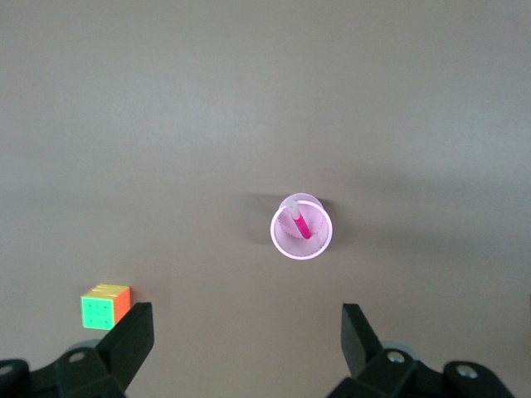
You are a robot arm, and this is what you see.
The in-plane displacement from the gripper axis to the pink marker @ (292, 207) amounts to 2 inches to the right and 1 inch up.
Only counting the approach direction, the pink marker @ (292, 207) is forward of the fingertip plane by 12 inches.
